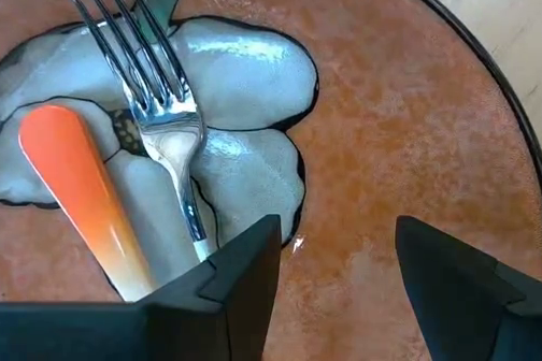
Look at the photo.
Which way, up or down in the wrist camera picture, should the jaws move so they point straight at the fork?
Up in the wrist-cam view.
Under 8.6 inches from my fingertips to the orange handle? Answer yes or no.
Yes.
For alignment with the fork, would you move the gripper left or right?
Looks like left.
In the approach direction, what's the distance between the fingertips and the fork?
About 0.9 inches along the axis.
